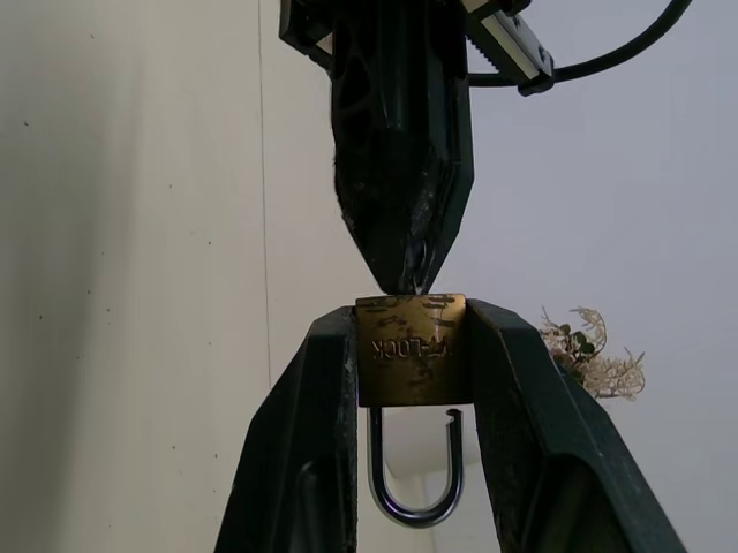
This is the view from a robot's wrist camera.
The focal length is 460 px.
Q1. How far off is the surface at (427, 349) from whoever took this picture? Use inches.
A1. 3.7 in.

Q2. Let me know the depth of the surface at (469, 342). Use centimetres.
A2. 9.6 cm.

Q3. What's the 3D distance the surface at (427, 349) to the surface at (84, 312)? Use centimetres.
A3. 18.0 cm.

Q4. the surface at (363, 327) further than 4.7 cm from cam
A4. Yep.

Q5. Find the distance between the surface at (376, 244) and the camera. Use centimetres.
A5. 10.1 cm.

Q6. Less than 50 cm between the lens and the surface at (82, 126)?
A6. Yep.

